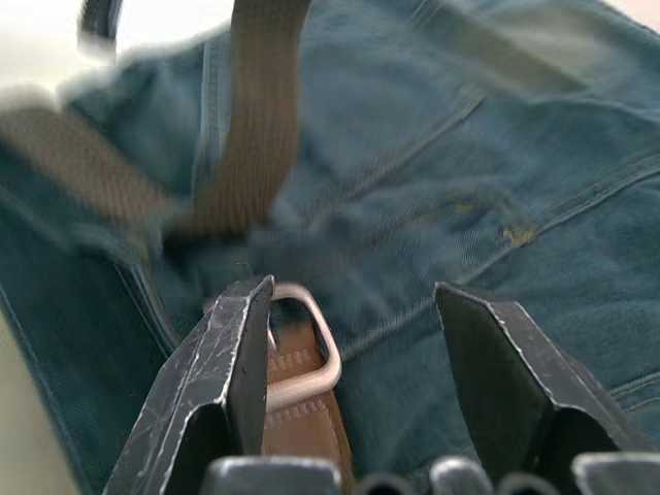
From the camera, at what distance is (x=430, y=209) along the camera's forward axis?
20.2cm

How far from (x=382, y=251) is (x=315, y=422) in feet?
0.266

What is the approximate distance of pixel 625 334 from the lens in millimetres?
184

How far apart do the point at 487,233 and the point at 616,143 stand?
12.1 centimetres

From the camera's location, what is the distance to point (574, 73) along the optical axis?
0.293 m

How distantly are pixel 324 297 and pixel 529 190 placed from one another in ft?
0.444

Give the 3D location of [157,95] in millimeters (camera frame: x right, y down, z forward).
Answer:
(-89, -78, 205)

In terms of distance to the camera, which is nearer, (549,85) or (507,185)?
(507,185)

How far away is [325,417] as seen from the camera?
0.422 feet

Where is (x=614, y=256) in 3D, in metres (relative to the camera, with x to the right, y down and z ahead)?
(0.144, 0.004, 0.206)

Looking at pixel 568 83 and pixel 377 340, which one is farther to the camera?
pixel 568 83

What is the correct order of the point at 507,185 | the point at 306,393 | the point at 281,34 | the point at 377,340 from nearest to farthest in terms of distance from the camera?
the point at 281,34 < the point at 306,393 < the point at 377,340 < the point at 507,185

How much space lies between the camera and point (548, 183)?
22.6 centimetres

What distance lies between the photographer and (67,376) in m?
0.137

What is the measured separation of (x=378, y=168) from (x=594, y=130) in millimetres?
145

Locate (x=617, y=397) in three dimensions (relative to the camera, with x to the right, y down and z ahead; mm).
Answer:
(120, 62, 169)

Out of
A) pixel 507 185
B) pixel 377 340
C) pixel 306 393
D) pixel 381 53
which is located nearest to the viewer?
pixel 306 393

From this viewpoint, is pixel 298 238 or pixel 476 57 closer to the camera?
pixel 298 238

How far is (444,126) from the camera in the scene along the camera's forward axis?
244 mm

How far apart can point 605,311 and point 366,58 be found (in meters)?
0.207

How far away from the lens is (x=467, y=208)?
0.675ft

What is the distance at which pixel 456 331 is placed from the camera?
90 mm

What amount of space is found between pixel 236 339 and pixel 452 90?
24.9cm
